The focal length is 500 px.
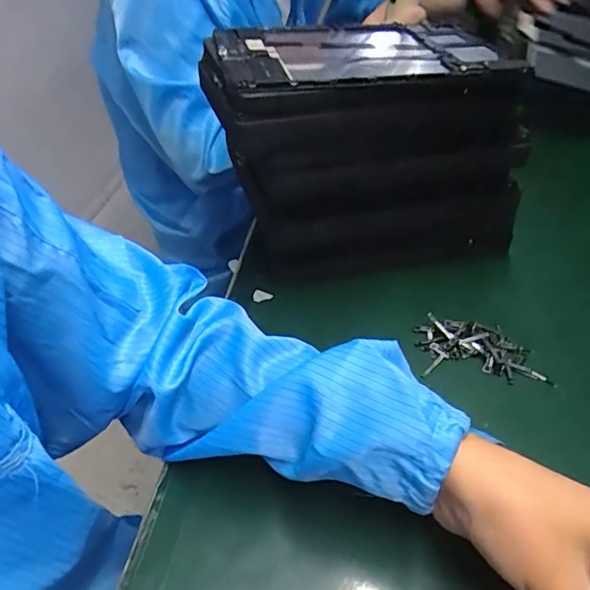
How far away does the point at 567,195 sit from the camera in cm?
100.1

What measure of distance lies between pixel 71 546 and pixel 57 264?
0.515 ft

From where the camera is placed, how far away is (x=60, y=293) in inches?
10.66

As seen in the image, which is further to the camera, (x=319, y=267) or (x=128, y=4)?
(x=128, y=4)

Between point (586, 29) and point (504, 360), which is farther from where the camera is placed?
point (586, 29)

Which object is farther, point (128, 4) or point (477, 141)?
point (128, 4)

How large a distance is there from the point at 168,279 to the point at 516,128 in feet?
1.09

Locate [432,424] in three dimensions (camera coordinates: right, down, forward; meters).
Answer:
(0.069, 0.065, 0.255)

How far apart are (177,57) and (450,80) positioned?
38.6 centimetres

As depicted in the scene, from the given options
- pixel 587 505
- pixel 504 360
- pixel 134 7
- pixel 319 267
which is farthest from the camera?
pixel 134 7

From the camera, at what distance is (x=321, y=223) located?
0.45 metres

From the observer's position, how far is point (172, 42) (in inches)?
25.12

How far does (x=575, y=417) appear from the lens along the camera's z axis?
38.6 cm

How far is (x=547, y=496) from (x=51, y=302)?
26.4 cm

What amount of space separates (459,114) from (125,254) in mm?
293

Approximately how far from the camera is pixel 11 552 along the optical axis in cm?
24.9

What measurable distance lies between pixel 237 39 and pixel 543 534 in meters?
0.43

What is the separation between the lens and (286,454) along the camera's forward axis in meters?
0.29

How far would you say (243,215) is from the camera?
2.899 ft

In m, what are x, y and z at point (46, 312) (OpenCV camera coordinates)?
(-0.133, 0.010, 0.271)

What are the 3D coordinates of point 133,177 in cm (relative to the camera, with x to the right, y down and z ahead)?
(-29.1, -21.3, 91.4)

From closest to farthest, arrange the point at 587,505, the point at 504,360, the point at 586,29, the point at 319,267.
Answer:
the point at 587,505
the point at 504,360
the point at 319,267
the point at 586,29

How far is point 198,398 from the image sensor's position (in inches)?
12.78
